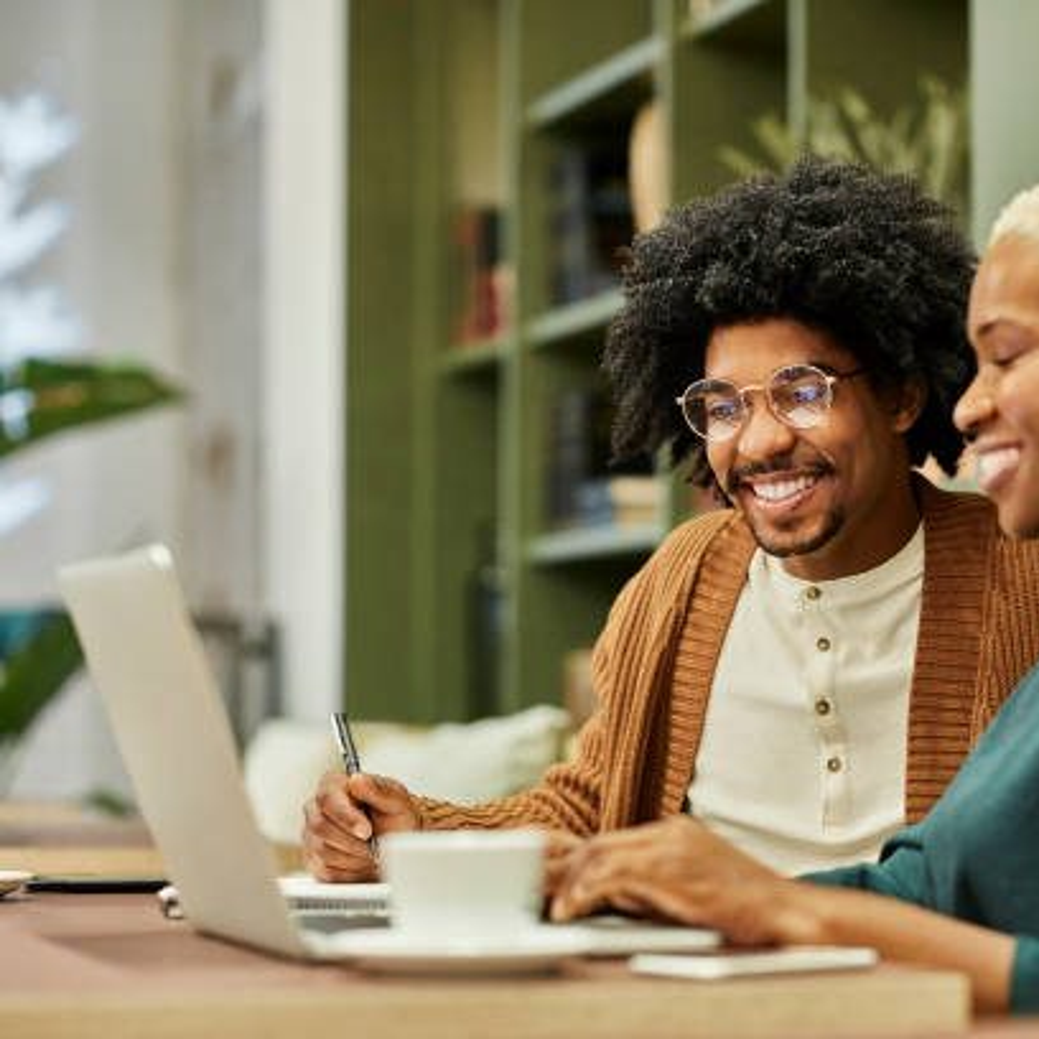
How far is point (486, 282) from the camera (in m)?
4.867
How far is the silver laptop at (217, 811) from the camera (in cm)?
114.0
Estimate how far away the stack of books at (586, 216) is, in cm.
426.2
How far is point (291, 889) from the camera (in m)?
1.366
